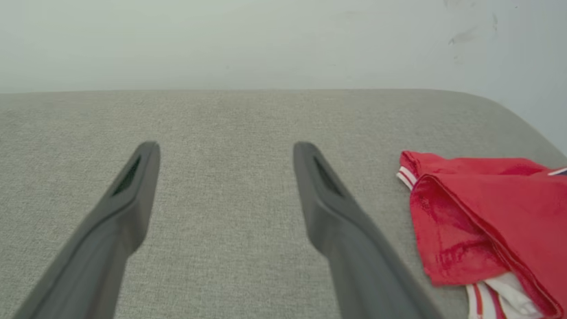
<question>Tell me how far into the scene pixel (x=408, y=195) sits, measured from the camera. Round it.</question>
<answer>About 0.34 metres from the camera.</answer>
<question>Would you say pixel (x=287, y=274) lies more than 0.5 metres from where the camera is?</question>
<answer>nope</answer>
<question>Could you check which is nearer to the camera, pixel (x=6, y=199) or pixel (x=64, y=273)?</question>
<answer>The closer one is pixel (x=64, y=273).</answer>
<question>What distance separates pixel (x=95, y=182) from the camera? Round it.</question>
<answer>It's roughly 0.32 metres from the lens.</answer>
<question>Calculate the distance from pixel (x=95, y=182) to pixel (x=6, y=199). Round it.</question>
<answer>Best guess: 0.09 metres.</answer>
